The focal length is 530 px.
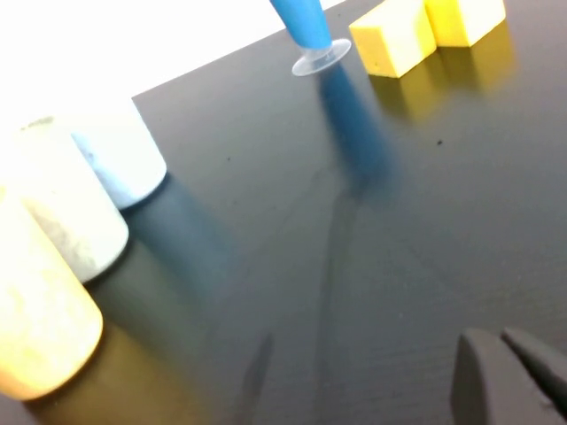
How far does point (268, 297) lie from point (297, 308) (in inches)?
0.68

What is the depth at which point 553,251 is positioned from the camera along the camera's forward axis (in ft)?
0.589

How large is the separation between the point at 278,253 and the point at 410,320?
0.077 meters

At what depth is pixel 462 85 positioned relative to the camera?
28.1cm

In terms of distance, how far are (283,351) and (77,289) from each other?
112 mm

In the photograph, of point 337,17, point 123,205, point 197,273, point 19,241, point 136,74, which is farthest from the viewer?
point 136,74

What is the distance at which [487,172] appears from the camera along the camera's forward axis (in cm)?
22.3

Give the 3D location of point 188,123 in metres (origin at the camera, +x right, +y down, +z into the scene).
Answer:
(-0.070, -0.076, 0.427)

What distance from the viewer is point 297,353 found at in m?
0.195

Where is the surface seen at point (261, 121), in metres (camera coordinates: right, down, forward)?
(-0.010, -0.066, 0.364)

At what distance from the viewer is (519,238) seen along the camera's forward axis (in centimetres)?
19.0

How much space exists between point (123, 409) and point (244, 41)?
1.480ft

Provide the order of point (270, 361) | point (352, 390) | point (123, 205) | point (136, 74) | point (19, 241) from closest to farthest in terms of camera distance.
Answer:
point (352, 390)
point (270, 361)
point (19, 241)
point (123, 205)
point (136, 74)

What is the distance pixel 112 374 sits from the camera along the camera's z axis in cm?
23.2

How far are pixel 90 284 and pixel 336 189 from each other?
0.146m

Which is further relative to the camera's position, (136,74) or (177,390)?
(136,74)

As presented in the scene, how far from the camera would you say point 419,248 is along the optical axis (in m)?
0.208

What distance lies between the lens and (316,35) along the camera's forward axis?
393 millimetres

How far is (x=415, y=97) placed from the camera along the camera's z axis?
29.3 centimetres

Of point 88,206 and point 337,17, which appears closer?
point 88,206

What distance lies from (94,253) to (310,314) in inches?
5.86

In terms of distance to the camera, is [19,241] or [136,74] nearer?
[19,241]

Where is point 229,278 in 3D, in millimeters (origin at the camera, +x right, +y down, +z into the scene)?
(-22, 28, 247)
